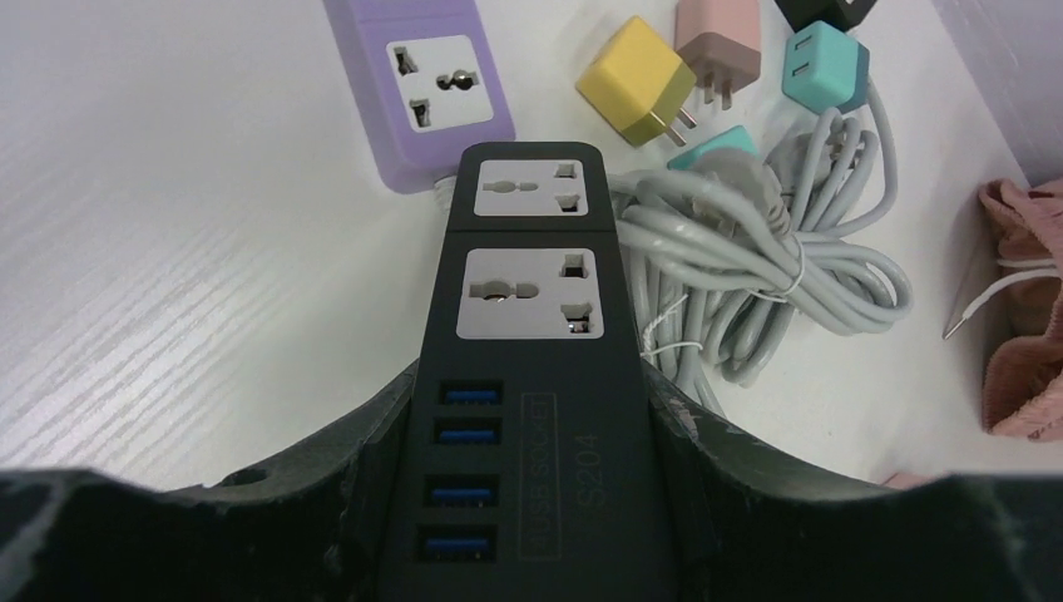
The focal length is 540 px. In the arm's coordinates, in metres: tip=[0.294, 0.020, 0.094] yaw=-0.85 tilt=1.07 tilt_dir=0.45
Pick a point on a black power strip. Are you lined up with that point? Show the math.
Black power strip: at (529, 511)
Spot straight below the gripper: (532, 370)
Offset right in the image ≈ -0.021 m
Offset up in the image ≈ -0.025 m
Image right, in the arm's axes = (cos(yaw), sin(yaw)) = (cos(-0.85), sin(-0.85)) = (0.660, -0.751)
Image up, in the arm's axes = (-sin(yaw), cos(yaw)) = (0.751, 0.660)
Move = offset right * image right + offset up * image up = -0.021 * (0.660, -0.751) + (-0.025) * (0.751, 0.660) = (-0.033, -0.001) m
Goal = tip + move = (0.294, 0.020) + (-0.033, -0.001) = (0.261, 0.019) m
Distance to move = sqrt((-0.033)^2 + (-0.001)^2) = 0.033 m
Lined up (within 0.02 m)? 0.033 >= 0.02, so no
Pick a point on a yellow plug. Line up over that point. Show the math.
Yellow plug: at (636, 82)
Spot straight below the gripper: (532, 370)
Offset right in the image ≈ 0.082 m
Offset up in the image ≈ 0.134 m
Image right, in the arm's axes = (cos(yaw), sin(yaw)) = (cos(-0.85), sin(-0.85)) = (0.660, -0.751)
Image up, in the arm's axes = (-sin(yaw), cos(yaw)) = (0.751, 0.660)
Move = offset right * image right + offset up * image up = 0.082 * (0.660, -0.751) + 0.134 * (0.751, 0.660) = (0.155, 0.027) m
Goal = tip + move = (0.294, 0.020) + (0.155, 0.027) = (0.449, 0.047) m
Distance to move = sqrt(0.155^2 + 0.027^2) = 0.157 m
Lined up already (within 0.02 m)? 0.157 >= 0.02, so no
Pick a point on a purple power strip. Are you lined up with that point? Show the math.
Purple power strip: at (419, 149)
Spot straight below the gripper: (532, 370)
Offset right in the image ≈ -0.020 m
Offset up in the image ≈ 0.080 m
Image right, in the arm's axes = (cos(yaw), sin(yaw)) = (cos(-0.85), sin(-0.85)) = (0.660, -0.751)
Image up, in the arm's axes = (-sin(yaw), cos(yaw)) = (0.751, 0.660)
Move = offset right * image right + offset up * image up = -0.020 * (0.660, -0.751) + 0.080 * (0.751, 0.660) = (0.047, 0.068) m
Goal = tip + move = (0.294, 0.020) + (0.047, 0.068) = (0.341, 0.088) m
Distance to move = sqrt(0.047^2 + 0.068^2) = 0.083 m
Lined up (within 0.02 m)? 0.083 >= 0.02, so no
